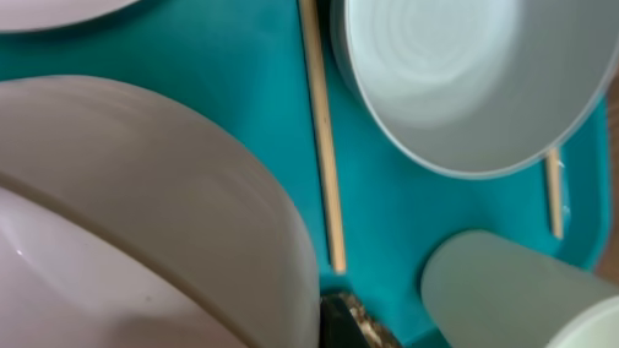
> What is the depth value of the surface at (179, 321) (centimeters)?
About 14.0 cm.
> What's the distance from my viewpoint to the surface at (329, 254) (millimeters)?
Estimated at 197 mm.
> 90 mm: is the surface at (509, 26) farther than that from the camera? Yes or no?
Yes
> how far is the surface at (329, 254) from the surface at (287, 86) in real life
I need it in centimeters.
Roughly 8.4 cm.
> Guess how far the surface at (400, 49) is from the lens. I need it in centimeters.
Roughly 17.2 cm from the viewpoint.
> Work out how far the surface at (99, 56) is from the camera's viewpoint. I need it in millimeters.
Depth: 148 mm.
